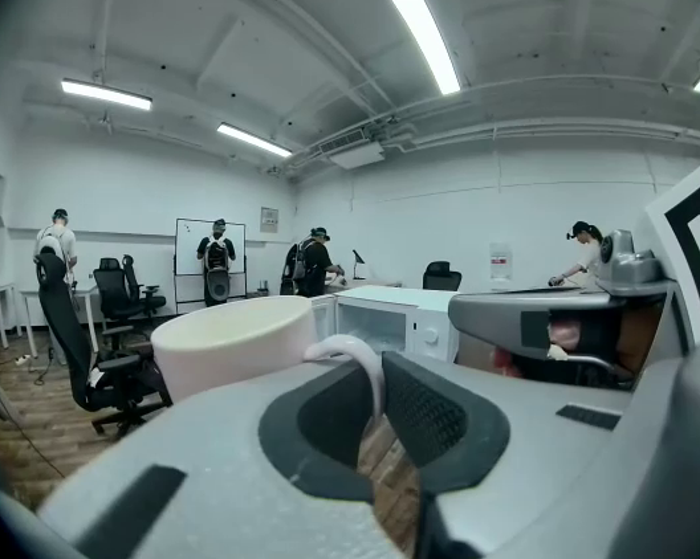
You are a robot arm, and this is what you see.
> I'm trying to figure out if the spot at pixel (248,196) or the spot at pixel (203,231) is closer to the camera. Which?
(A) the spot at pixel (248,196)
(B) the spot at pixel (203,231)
(B) the spot at pixel (203,231)
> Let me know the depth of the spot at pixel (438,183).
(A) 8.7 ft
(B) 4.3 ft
(A) 8.7 ft
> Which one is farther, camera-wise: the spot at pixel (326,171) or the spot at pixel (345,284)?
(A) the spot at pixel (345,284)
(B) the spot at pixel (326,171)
(B) the spot at pixel (326,171)
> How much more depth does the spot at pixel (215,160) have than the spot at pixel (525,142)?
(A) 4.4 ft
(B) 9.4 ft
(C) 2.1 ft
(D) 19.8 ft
(A) 4.4 ft
